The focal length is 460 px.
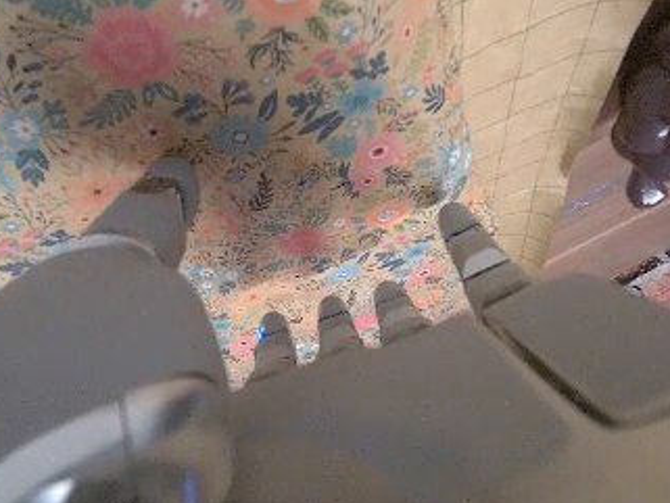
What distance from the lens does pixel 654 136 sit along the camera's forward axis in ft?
0.726

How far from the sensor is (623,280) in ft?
1.966

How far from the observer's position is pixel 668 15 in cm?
22.0

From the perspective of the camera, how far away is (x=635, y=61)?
0.750ft

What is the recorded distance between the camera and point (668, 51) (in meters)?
0.210
